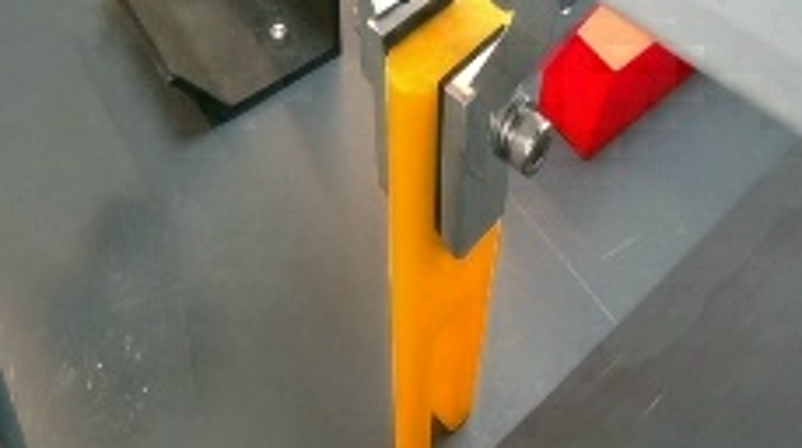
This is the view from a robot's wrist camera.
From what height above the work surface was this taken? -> It's 227 mm up.
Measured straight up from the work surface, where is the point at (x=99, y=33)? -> It's 0 mm up.
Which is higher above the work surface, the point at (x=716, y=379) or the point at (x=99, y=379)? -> It's the point at (x=716, y=379).
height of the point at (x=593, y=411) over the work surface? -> It's 31 mm up.
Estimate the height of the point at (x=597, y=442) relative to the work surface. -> It's 40 mm up.
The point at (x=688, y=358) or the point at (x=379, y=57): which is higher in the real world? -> The point at (x=379, y=57) is higher.
